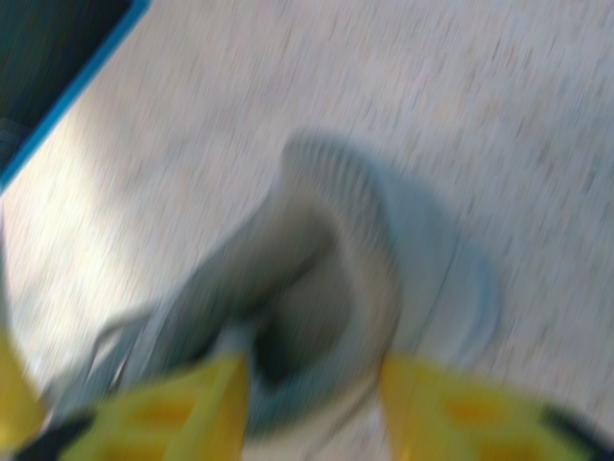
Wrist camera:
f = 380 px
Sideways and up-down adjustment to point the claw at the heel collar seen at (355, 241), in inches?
0.3 inches to the right, then 1.5 inches up.
